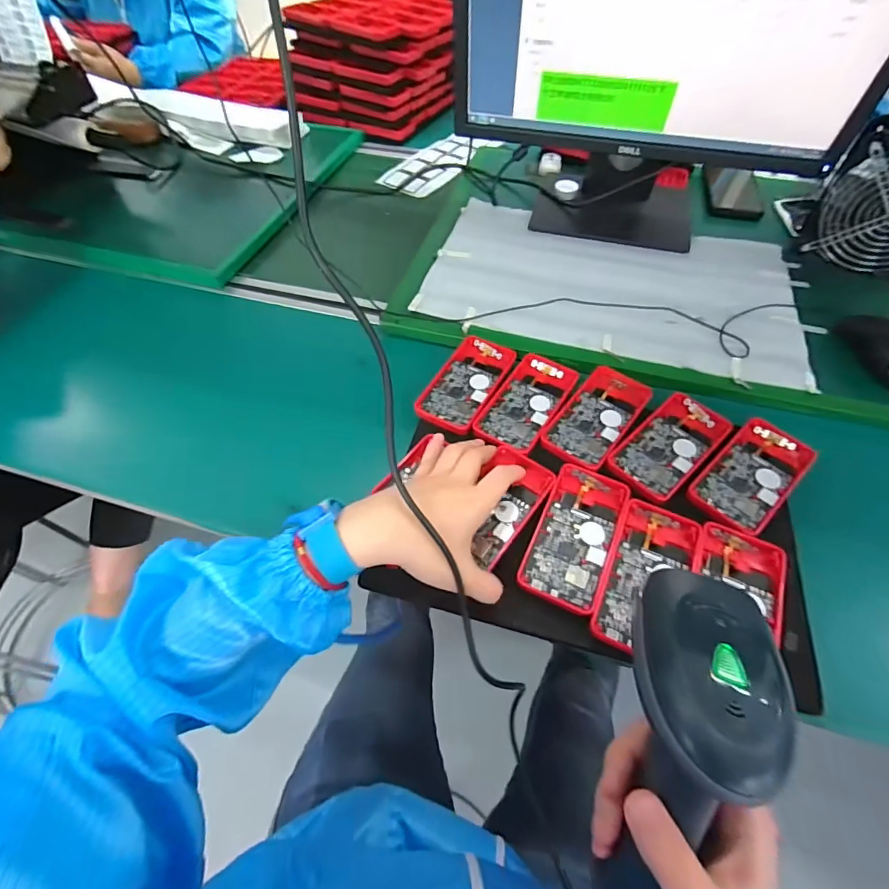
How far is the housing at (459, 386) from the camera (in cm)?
47.2
